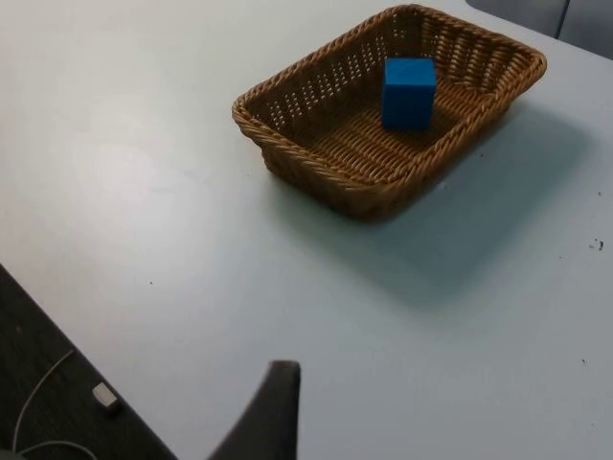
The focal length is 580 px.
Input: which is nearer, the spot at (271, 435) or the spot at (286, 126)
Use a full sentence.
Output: From the camera's viewpoint, the closer of the spot at (271, 435) and the spot at (286, 126) is the spot at (271, 435).
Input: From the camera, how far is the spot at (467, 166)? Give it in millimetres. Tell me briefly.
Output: The spot at (467, 166) sits 600 mm from the camera.
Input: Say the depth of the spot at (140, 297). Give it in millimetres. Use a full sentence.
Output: The camera is separated from the spot at (140, 297) by 493 mm.
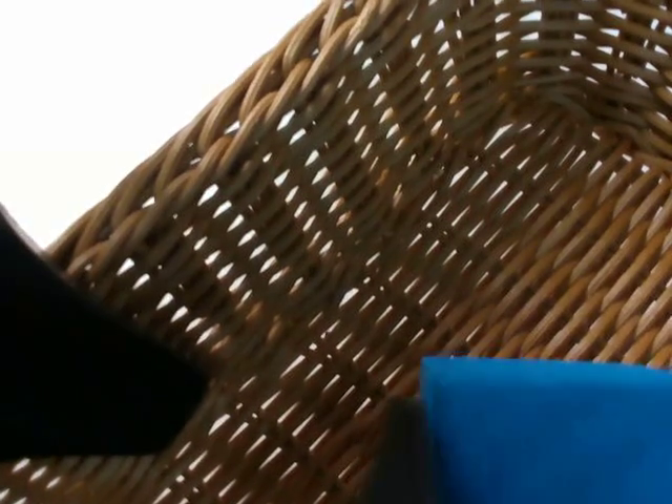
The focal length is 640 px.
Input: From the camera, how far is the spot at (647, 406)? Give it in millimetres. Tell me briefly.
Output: The spot at (647, 406) sits 106 mm from the camera.
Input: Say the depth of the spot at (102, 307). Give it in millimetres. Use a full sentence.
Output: The camera is separated from the spot at (102, 307) by 125 mm.
